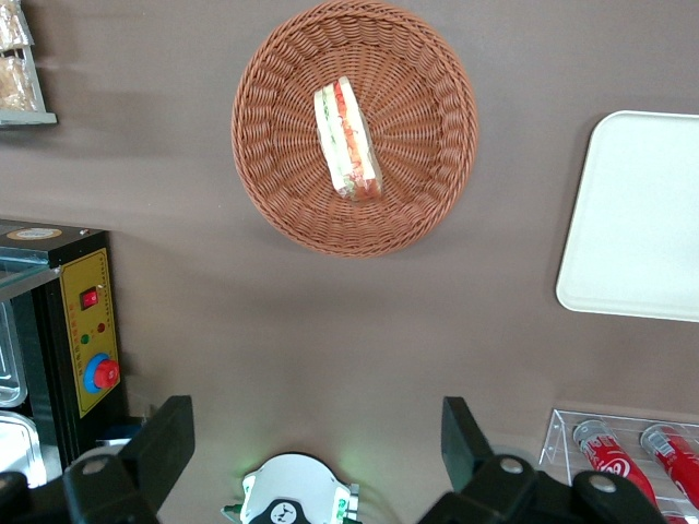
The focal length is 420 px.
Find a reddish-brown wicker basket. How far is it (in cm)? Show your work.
Pixel: (274, 143)
Edge pixels: (232, 128), (477, 128)
Apparent size = 477 - 232 = 245 px
Actual size ≈ 29.0 cm
Depth = focal length × actual size / apparent size = 420 × 29.0 / 245 = 49.7 cm
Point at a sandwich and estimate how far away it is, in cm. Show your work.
Pixel: (347, 141)
Edge pixels: (321, 148), (368, 134)
Apparent size = √((368 - 321)² + (148 - 134)²) = 49 px
Actual size ≈ 5.4 cm
Depth = focal length × actual size / apparent size = 420 × 5.4 / 49 = 46.3 cm
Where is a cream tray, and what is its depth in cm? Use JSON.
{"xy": [644, 218], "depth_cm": 55.1}
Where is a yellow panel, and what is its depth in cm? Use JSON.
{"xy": [82, 329], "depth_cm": 58.0}
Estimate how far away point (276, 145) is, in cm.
55.3
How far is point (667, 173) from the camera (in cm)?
53.0
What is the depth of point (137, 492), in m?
0.089
